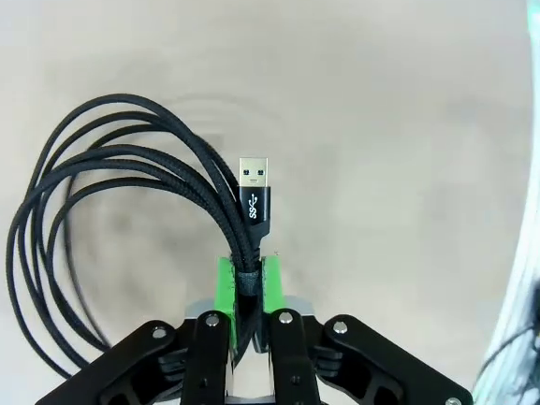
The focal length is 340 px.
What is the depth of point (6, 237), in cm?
20.3
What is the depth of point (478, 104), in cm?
19.6
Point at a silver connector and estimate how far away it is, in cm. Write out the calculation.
Location: (253, 166)
Edge pixels: (240, 172), (267, 172)
Size in the image = 267 - 240 = 27 px
Actual size ~ 1.1 cm
Distance = focal length * actual size / size in the image = 340 * 1.1 / 27 = 13.9 cm
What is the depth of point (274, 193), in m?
0.20
